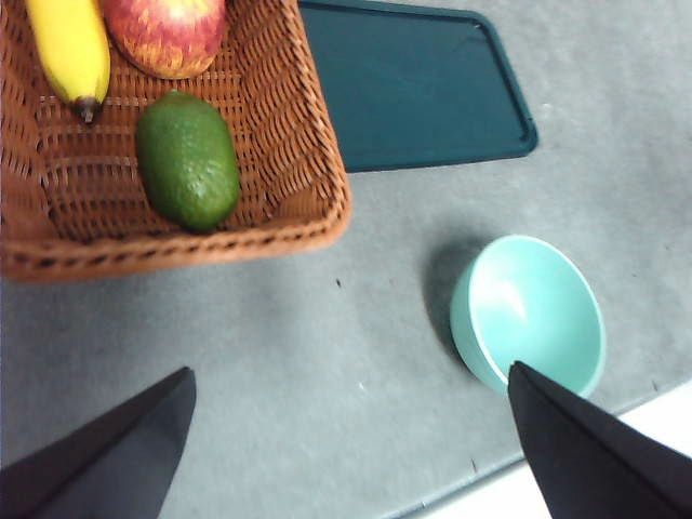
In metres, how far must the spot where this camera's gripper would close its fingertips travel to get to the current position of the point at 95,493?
0.06

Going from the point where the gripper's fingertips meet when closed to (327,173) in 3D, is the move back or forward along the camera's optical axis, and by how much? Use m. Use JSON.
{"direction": "forward", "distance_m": 0.182}

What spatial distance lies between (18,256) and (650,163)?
618 mm

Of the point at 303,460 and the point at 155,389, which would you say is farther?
the point at 303,460

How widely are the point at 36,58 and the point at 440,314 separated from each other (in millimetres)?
316

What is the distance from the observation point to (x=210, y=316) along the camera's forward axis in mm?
305

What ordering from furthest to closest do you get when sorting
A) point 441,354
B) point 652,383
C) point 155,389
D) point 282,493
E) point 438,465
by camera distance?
point 652,383 > point 441,354 > point 438,465 > point 282,493 > point 155,389

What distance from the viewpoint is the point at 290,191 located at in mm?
326

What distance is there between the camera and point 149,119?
0.902 ft

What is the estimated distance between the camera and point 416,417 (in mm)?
343

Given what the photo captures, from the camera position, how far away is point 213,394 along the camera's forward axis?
0.29 m

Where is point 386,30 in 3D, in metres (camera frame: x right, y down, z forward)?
(0.030, -0.211, 0.453)

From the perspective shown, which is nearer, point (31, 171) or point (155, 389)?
point (155, 389)

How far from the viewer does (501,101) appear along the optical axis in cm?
49.2

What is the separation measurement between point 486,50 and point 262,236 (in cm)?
36.4

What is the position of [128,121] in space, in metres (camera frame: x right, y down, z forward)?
(-0.144, -0.088, 0.314)

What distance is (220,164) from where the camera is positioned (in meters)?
0.27

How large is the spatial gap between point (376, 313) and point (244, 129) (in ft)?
0.53

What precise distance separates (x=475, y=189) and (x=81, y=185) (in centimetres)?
30.8

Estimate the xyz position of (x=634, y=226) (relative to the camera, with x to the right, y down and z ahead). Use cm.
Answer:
(29.6, -3.6, 52.3)

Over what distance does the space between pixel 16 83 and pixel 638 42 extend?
0.71m

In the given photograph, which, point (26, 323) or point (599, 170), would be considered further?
point (599, 170)

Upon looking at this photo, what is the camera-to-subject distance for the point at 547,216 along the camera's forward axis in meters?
0.47

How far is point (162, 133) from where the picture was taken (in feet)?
0.88

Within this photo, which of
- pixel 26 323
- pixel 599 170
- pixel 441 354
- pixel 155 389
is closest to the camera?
pixel 155 389

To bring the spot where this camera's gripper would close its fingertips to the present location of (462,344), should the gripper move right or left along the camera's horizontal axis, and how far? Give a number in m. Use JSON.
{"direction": "right", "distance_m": 0.076}

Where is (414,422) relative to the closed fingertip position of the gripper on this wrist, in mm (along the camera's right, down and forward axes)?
(41, 83, 218)
